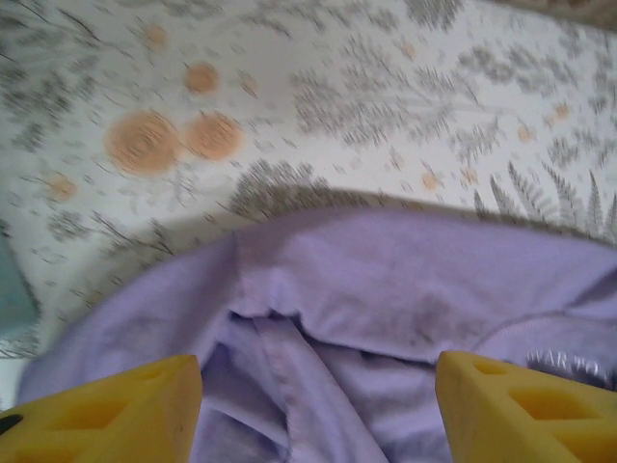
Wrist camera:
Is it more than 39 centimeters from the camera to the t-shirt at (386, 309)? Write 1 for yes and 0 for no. 0
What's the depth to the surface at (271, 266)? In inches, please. 7.5
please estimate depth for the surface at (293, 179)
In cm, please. 24.0
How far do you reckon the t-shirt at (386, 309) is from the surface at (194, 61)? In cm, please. 19.8
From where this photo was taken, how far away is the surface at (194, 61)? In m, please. 0.236
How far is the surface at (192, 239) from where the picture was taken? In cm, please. 22.4
